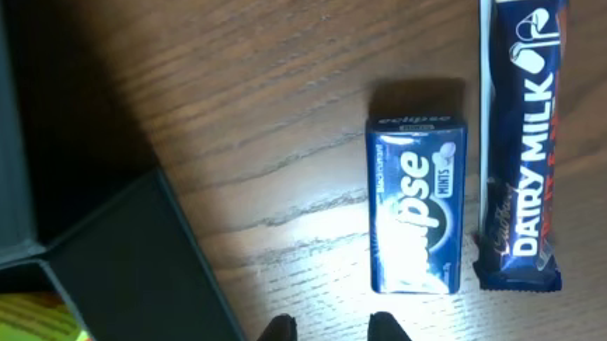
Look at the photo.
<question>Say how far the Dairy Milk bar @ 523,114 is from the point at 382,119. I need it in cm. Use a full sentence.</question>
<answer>The 3D distance between the Dairy Milk bar @ 523,114 and the point at 382,119 comes to 5 cm.</answer>
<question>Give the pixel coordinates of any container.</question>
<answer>149,260</answer>
